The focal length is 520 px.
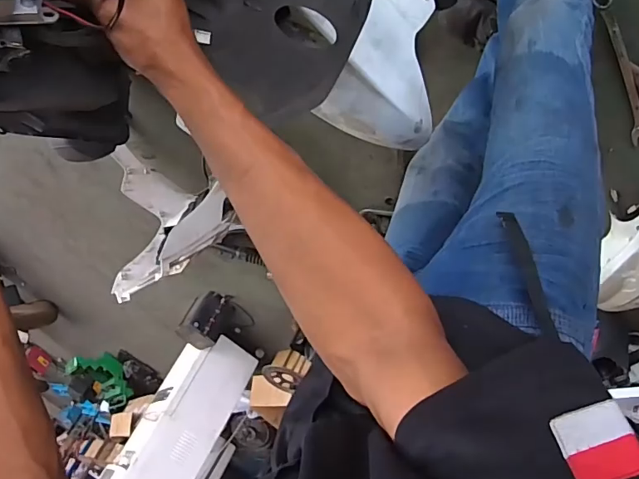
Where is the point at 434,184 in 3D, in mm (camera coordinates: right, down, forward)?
(168, -78, 730)

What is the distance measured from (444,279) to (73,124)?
437 mm

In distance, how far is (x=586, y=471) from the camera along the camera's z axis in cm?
17.0

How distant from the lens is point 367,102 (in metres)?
0.625

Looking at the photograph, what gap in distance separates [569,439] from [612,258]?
1196 millimetres

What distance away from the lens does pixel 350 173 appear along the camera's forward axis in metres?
1.448

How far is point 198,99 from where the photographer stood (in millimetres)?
349

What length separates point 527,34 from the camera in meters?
0.540

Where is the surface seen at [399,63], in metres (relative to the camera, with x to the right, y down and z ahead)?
(0.105, -0.212, 0.597)

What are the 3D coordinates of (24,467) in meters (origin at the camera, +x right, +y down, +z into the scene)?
(-0.204, 0.167, 0.296)

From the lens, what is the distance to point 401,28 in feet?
1.869

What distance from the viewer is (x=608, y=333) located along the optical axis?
1.356 m

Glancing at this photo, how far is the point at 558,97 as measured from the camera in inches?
19.43

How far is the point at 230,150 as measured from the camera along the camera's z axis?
0.344 m
